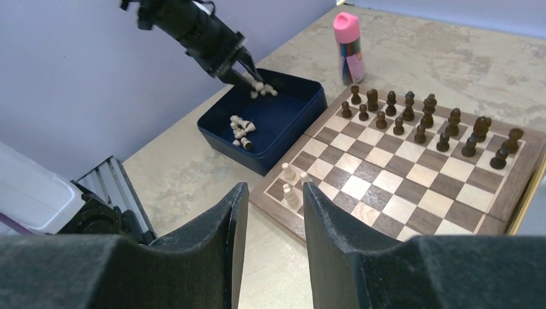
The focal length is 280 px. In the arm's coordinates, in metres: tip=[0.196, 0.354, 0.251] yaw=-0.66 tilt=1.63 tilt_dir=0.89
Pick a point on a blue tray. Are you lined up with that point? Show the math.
Blue tray: at (283, 114)
Where the gripper would land, going straight down: (342, 305)
Offset right in the image ≈ -0.058 m
Offset up in the image ≈ 0.346 m
Image right, in the arm's axes = (cos(yaw), sin(yaw)) = (cos(-0.66), sin(-0.66)) = (0.790, -0.613)
Image up, in the arm's axes = (-sin(yaw), cos(yaw)) = (0.613, 0.790)
Move = offset right · image right + offset up · image up = -0.058 · (0.790, -0.613) + 0.346 · (0.613, 0.790) = (0.166, 0.309) m
New position = tip + move = (0.196, 0.354) + (0.166, 0.309) = (0.362, 0.663) m
Distance to move = √(0.166² + 0.309²) = 0.351 m
Lined up (within 0.02 m)? 0.351 ≥ 0.02, so no
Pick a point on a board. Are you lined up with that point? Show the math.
Board: at (418, 190)
Where the gripper would land, going straight down: (342, 305)
Offset right in the image ≈ 0.117 m
Offset up in the image ≈ 0.115 m
Image right, in the arm's axes = (cos(yaw), sin(yaw)) = (cos(-0.66), sin(-0.66)) = (0.790, -0.613)
Image up, in the arm's axes = (-sin(yaw), cos(yaw)) = (0.613, 0.790)
Move = offset right · image right + offset up · image up = 0.117 · (0.790, -0.613) + 0.115 · (0.613, 0.790) = (0.163, 0.019) m
New position = tip + move = (0.196, 0.354) + (0.163, 0.019) = (0.359, 0.373) m
Distance to move = √(0.163² + 0.019²) = 0.164 m
Lined up (within 0.02 m)? 0.164 ≥ 0.02, so no
